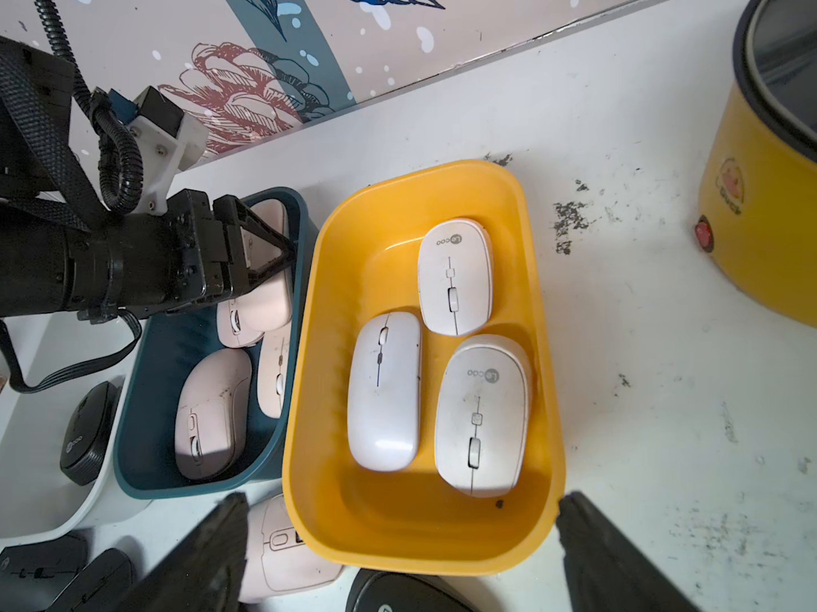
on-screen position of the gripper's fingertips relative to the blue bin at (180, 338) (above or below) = below
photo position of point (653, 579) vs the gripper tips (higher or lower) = lower
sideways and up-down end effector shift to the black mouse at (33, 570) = left 32.1 centimeters, then down 25.6 centimeters
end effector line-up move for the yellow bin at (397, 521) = left 0.5 centimeters, then down 15.2 centimeters
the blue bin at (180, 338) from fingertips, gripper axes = left 21.6 centimeters, then down 10.7 centimeters, then forward 24.2 centimeters
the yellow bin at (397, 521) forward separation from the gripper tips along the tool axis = 10.2 centimeters
